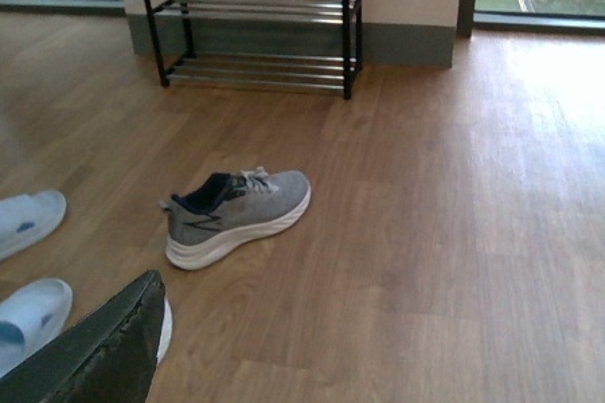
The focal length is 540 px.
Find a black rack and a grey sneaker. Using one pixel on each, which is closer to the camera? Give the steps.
Black rack: at (323, 70), depth ~ 149.6 cm
Grey sneaker: at (242, 207), depth ~ 83.3 cm
Comparison: 83.3 < 149.6
Answer: grey sneaker
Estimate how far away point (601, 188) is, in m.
0.985
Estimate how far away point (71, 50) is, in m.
1.650
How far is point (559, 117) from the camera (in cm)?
123.7
